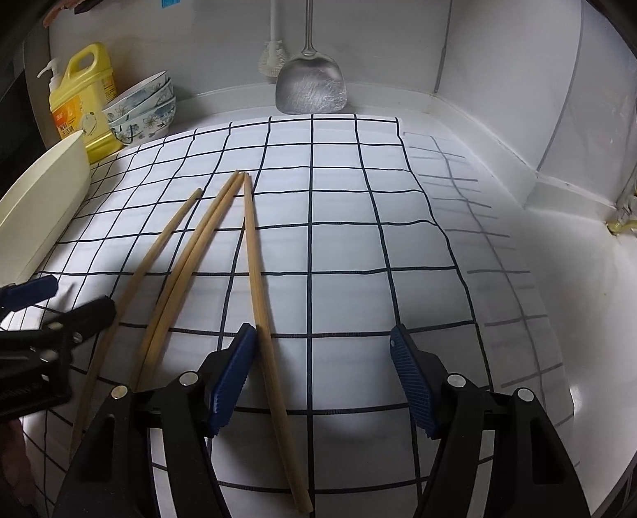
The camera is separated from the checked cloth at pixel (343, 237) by 17 cm.
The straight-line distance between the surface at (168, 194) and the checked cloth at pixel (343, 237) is 17 cm.
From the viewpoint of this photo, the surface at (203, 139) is 25 cm away.
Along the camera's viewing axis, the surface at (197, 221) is 18 cm out.
